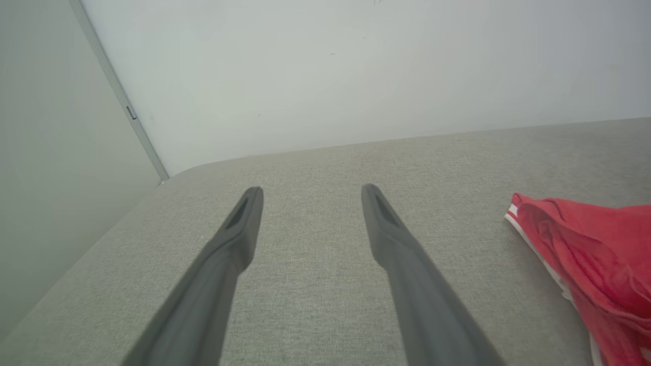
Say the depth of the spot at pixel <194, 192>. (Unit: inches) Approximately 16 inches.
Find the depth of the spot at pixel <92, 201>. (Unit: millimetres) Approximately 546 millimetres.
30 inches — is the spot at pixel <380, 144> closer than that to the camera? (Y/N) Y.
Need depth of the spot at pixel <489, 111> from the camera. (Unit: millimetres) Approximately 616 millimetres.
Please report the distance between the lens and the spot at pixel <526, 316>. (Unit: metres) Approximately 0.18 metres.
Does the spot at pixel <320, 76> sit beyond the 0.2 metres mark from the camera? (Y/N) Y.
